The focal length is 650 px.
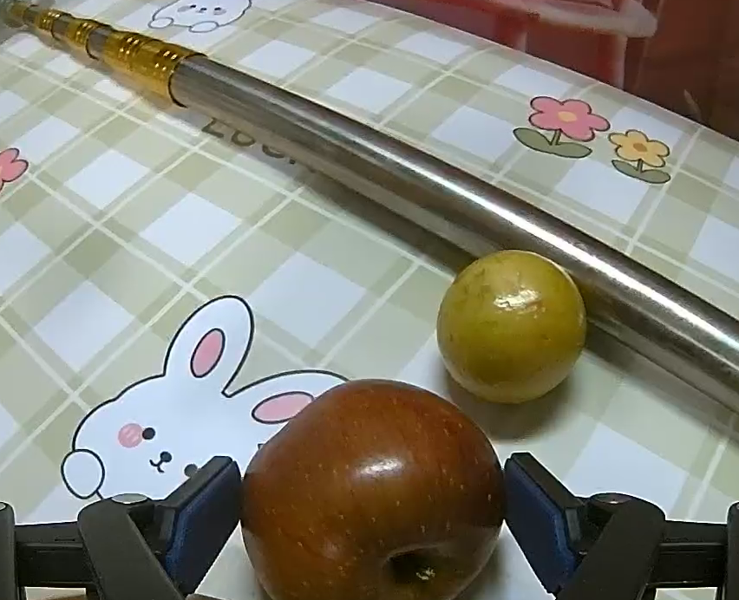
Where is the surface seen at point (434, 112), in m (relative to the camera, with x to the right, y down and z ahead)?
(0.032, -0.095, 0.319)

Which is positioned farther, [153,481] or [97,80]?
[97,80]

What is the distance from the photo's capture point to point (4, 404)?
8.76 inches

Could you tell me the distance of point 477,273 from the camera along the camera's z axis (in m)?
0.20

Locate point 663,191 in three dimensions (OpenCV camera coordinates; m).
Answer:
(0.136, -0.051, 0.279)

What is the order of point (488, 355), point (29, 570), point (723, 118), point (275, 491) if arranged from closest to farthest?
point (29, 570), point (275, 491), point (488, 355), point (723, 118)

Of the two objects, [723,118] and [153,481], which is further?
[723,118]

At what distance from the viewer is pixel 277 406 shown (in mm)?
218

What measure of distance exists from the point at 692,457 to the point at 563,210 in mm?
122

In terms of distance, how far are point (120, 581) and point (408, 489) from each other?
6.4 cm

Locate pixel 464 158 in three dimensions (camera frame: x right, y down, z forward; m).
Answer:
(0.044, -0.066, 0.294)

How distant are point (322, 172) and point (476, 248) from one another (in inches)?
3.14

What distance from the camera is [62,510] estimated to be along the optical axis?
0.20m

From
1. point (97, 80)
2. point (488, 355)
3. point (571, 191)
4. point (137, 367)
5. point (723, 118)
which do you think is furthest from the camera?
point (723, 118)

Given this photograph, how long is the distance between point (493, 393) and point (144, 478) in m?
0.12

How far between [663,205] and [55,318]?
0.27 meters

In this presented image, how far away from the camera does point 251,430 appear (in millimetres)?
213

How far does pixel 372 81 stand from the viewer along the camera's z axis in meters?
0.34

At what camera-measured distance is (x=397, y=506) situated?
0.397ft

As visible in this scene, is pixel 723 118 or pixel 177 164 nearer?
pixel 177 164

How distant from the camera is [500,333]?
0.626 feet

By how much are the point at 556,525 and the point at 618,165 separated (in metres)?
0.23

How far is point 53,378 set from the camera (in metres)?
0.23
